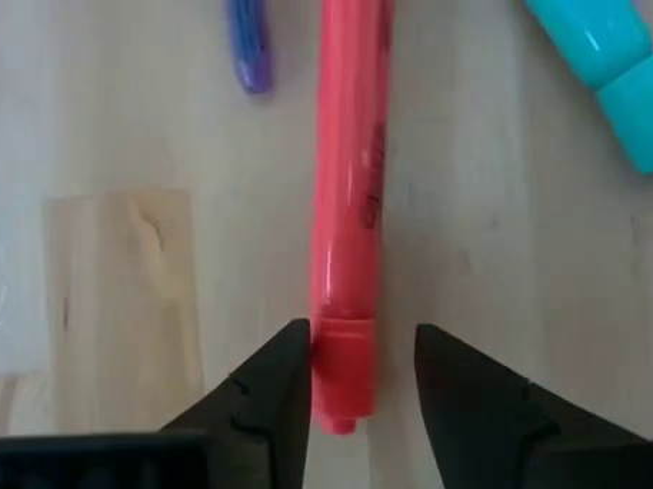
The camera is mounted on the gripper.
Which one, the teal marker @ [629, 79] or the purple marker @ [249, 42], is not the rightmost of the two? the purple marker
A pointer held at the teal marker @ [629, 79] should indicate the purple marker @ [249, 42]. Which way in the image does it aim horizontally, right or left? left
